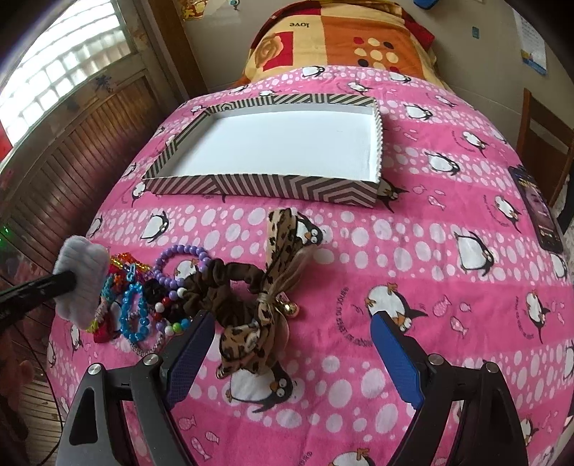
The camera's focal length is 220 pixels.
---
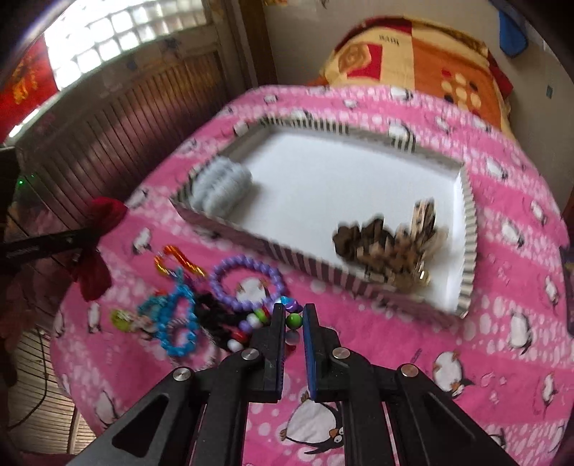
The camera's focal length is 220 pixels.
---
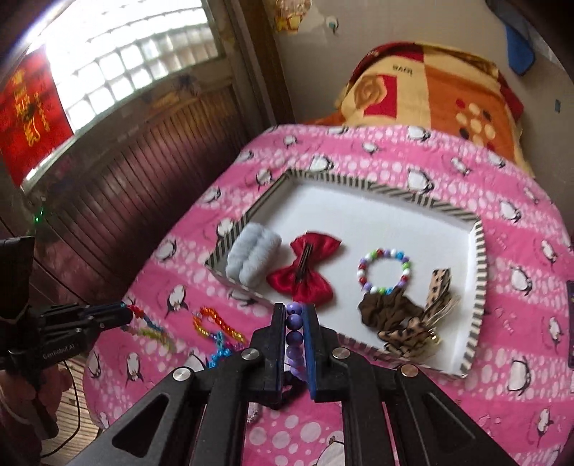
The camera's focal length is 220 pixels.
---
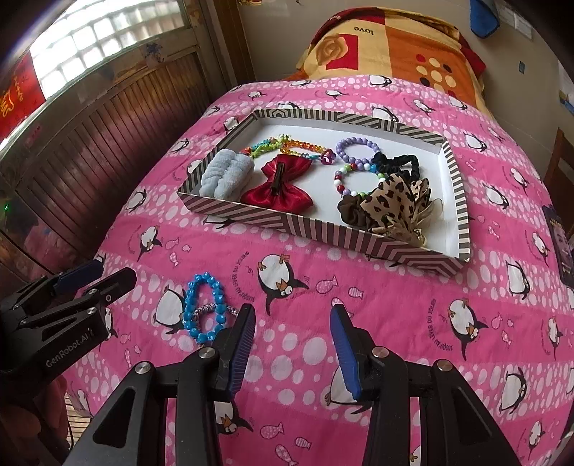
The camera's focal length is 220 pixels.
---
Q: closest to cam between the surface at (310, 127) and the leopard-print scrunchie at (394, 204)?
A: the leopard-print scrunchie at (394, 204)
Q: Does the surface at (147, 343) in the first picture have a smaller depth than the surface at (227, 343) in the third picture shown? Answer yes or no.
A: yes
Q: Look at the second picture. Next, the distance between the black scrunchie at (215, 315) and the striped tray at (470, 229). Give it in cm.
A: about 26.0 cm
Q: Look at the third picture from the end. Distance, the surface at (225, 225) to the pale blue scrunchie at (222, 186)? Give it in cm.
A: about 5.7 cm
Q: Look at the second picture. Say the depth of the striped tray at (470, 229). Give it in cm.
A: about 16.9 cm
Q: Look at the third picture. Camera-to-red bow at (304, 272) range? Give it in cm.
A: about 26.1 cm
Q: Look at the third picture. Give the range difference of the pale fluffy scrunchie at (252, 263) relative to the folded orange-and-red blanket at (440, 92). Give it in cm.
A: about -7.9 cm
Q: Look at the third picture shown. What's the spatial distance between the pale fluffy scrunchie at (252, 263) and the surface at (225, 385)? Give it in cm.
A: about 20.2 cm
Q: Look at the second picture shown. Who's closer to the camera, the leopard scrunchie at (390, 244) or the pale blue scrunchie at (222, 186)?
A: the leopard scrunchie
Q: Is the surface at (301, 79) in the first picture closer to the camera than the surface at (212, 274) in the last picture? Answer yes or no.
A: no
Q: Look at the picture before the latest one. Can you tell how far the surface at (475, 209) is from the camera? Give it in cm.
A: about 27.0 cm
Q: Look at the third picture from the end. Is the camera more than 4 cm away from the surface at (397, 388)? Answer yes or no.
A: yes
